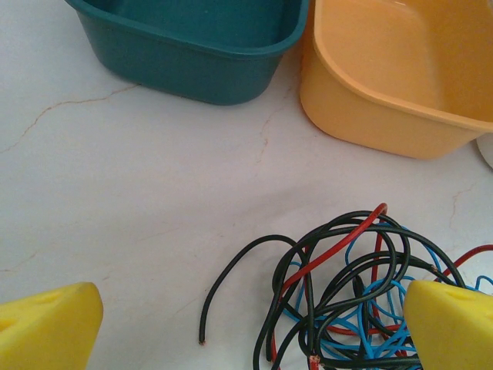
Prompt: To get the dark teal plastic tray seen at <214, 52> over to the orange bin seen at <397, 72>, would it have to go right or left in the image?
Response: right

Prompt: If the dark teal plastic tray seen at <214, 52> were pushed to the orange bin seen at <397, 72>, would it move closer to the viewer or farther from the viewer?
Response: farther

